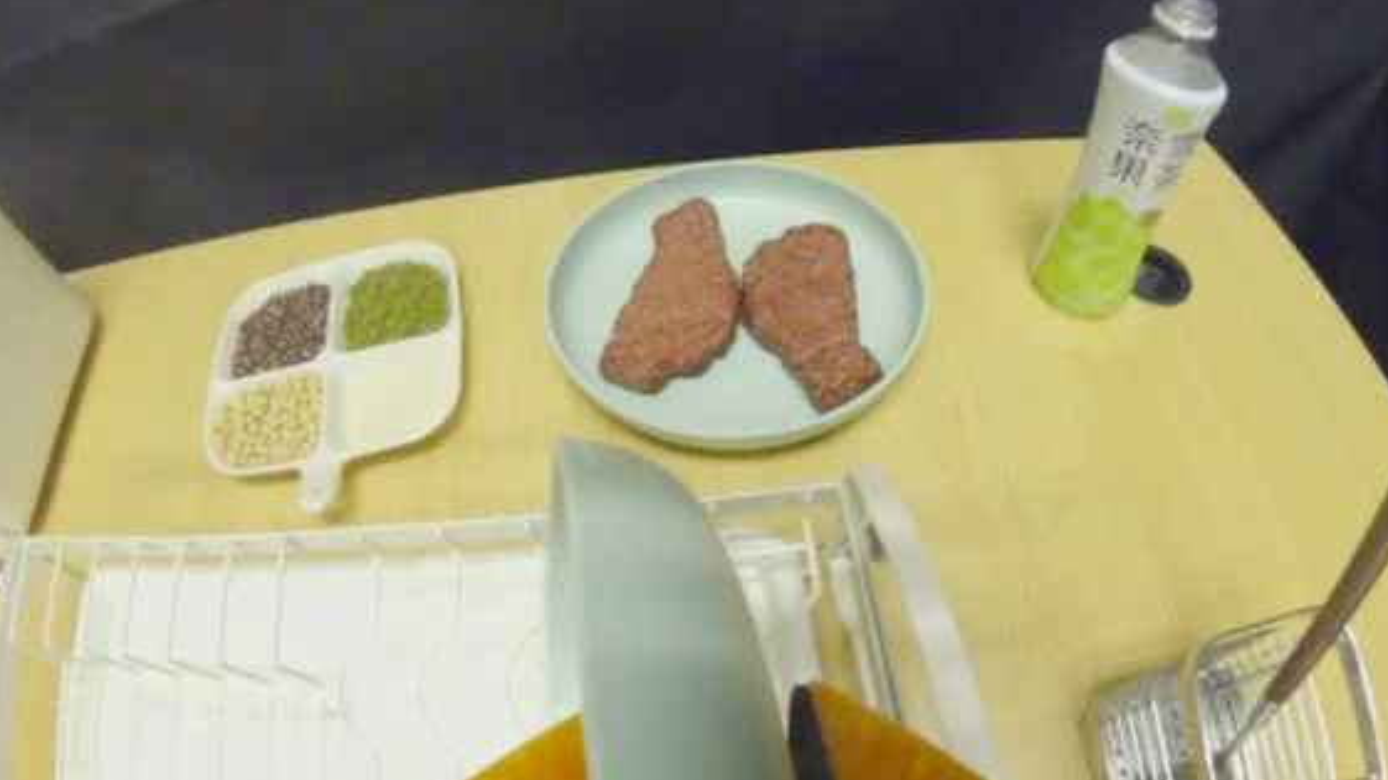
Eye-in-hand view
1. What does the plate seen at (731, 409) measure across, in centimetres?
21.6 cm.
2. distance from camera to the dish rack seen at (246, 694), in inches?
11.7 in.
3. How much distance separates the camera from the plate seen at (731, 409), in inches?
16.1 in.
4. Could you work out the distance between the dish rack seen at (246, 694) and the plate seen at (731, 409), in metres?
0.296 m.
